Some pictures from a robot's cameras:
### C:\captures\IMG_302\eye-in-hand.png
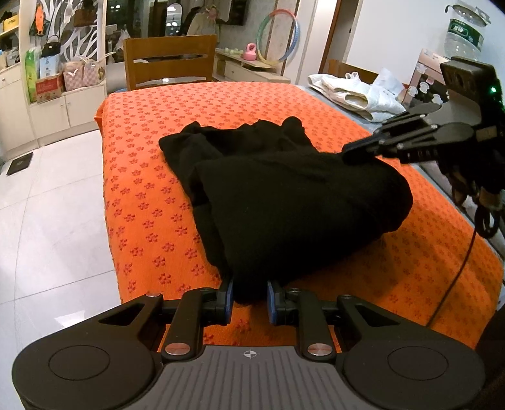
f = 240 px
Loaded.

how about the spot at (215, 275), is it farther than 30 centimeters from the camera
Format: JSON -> {"answer": false}
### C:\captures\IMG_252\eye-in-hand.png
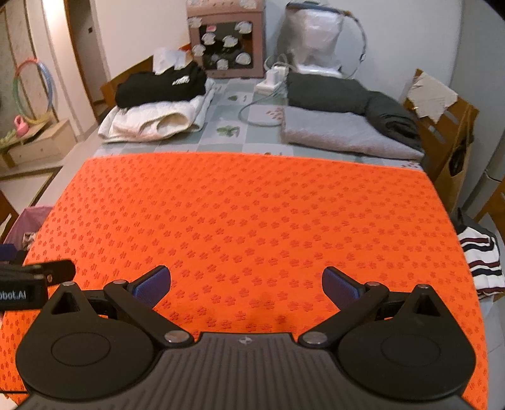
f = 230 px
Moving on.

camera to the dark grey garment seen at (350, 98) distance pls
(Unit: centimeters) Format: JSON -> {"answer_cm": 47.6}
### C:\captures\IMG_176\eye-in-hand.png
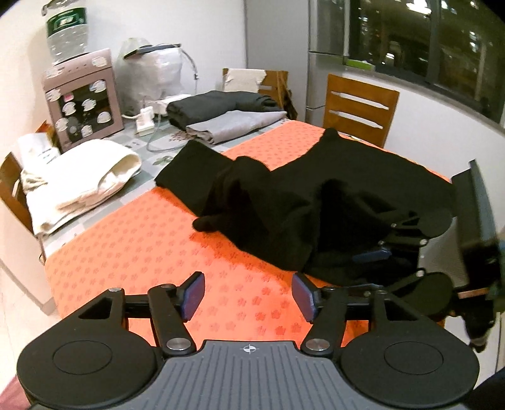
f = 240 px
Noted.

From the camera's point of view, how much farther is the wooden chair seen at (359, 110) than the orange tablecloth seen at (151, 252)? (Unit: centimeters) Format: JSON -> {"answer_cm": 76.2}
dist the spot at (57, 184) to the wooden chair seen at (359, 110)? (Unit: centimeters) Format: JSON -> {"answer_cm": 134.1}
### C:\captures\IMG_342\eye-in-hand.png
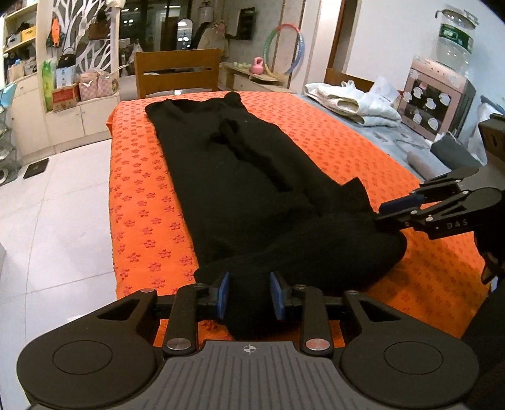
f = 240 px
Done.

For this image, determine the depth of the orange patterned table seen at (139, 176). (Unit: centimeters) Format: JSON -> {"answer_cm": 28.9}
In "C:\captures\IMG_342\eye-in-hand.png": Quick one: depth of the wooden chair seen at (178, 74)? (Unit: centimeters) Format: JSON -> {"answer_cm": 93.4}
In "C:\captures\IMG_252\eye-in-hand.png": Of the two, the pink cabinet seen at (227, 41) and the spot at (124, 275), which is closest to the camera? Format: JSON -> {"answer": "spot at (124, 275)"}
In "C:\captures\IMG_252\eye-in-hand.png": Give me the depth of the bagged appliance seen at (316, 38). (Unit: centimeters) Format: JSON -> {"answer_cm": 54.4}
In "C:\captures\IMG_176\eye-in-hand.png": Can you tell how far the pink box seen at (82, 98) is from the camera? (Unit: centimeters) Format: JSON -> {"answer_cm": 60.7}
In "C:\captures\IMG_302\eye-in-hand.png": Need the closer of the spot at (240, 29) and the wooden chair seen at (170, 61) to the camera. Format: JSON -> {"answer": "wooden chair seen at (170, 61)"}
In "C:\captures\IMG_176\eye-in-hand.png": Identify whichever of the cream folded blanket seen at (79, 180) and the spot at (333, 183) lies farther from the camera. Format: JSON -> {"answer": "cream folded blanket seen at (79, 180)"}
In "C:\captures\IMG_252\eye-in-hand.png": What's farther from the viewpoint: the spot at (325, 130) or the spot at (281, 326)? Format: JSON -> {"answer": "spot at (325, 130)"}
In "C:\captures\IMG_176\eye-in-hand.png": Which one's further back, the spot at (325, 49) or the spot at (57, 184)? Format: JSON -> {"answer": "spot at (325, 49)"}
